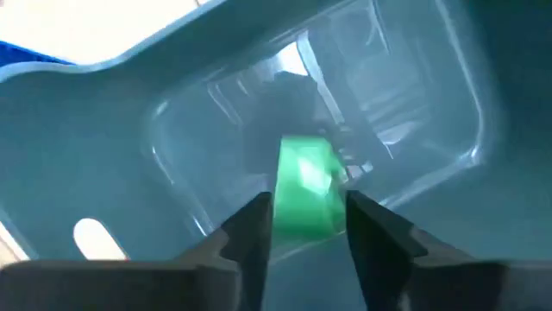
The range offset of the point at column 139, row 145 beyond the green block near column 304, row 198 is 39 mm.
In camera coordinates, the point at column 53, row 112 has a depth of 93 mm.
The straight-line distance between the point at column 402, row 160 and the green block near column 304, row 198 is 78 mm.
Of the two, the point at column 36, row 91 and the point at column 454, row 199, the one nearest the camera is the point at column 36, row 91.
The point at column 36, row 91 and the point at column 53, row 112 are 12 mm apart.
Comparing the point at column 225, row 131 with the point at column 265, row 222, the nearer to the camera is the point at column 265, row 222.
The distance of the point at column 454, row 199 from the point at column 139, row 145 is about 163 mm.
